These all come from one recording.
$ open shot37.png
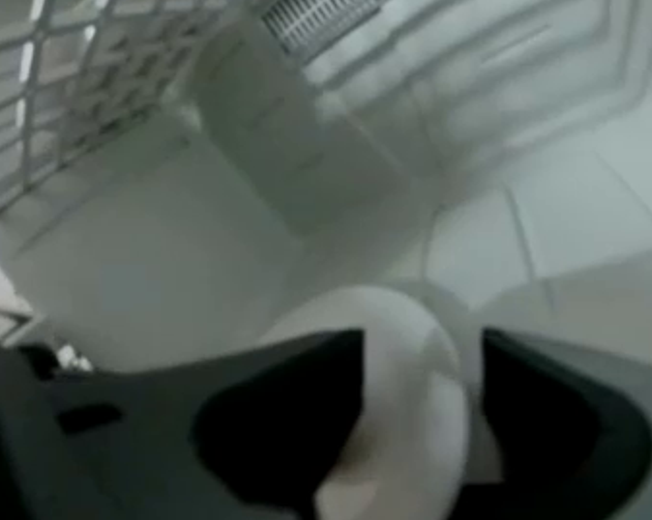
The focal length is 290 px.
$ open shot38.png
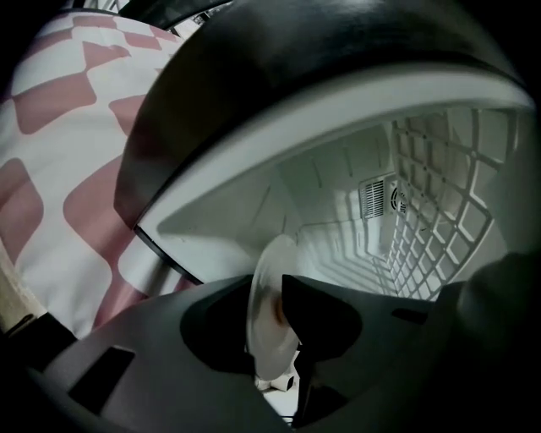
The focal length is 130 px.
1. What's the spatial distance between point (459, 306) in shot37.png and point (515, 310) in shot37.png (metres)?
0.030
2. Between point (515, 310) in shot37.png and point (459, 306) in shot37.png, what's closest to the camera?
point (515, 310) in shot37.png
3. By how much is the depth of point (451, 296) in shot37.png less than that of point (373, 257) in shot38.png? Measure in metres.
0.144
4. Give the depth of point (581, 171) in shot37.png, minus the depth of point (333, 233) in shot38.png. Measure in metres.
-0.171
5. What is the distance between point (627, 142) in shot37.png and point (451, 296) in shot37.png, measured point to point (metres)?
0.139
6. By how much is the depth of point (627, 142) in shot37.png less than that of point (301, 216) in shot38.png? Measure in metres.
0.176
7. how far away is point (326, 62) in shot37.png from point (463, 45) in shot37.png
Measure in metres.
0.103
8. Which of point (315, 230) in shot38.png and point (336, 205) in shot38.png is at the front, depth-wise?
point (336, 205) in shot38.png
